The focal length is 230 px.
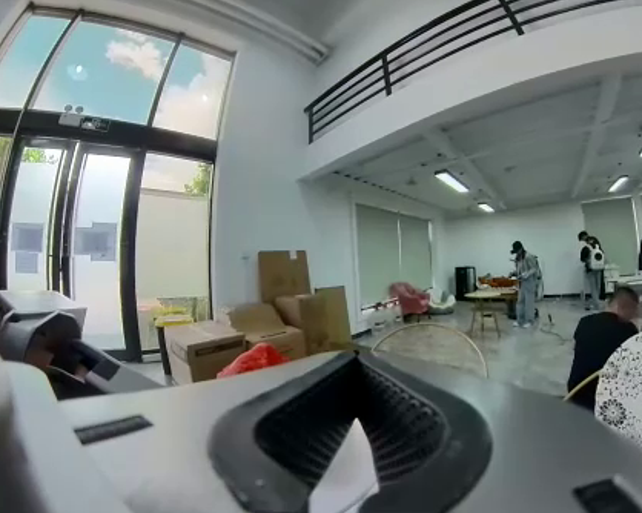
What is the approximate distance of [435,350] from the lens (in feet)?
9.453

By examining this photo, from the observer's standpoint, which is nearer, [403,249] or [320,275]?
[320,275]

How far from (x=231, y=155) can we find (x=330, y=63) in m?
2.285

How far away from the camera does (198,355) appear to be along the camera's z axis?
1.512 m

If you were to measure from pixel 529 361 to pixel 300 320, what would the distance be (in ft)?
8.589

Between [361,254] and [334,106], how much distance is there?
253.2cm

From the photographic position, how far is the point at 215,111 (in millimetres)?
2857

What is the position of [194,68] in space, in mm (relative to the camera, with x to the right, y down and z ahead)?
(-1934, -2612, 2596)

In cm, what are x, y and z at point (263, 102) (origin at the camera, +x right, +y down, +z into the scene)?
(-90.4, -220.3, 296.0)

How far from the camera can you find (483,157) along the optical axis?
106.98 inches

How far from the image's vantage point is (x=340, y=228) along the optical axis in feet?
12.466

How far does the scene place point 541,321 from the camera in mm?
2855

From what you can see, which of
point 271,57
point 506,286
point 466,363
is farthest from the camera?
point 506,286

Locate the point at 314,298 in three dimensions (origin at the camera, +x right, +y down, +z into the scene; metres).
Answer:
(-0.078, 0.456, 2.514)

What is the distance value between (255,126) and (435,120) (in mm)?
2352

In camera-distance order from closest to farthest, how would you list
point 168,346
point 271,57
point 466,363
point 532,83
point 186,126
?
1. point 532,83
2. point 168,346
3. point 466,363
4. point 186,126
5. point 271,57

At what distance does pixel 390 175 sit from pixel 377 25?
2.405 m

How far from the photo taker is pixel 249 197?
2892 mm

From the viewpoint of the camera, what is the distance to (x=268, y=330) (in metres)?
2.111

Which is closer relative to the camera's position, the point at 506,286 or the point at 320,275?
the point at 320,275

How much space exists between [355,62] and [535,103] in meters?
2.413

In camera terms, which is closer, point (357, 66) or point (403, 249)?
point (357, 66)

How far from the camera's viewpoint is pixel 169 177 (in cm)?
269.1
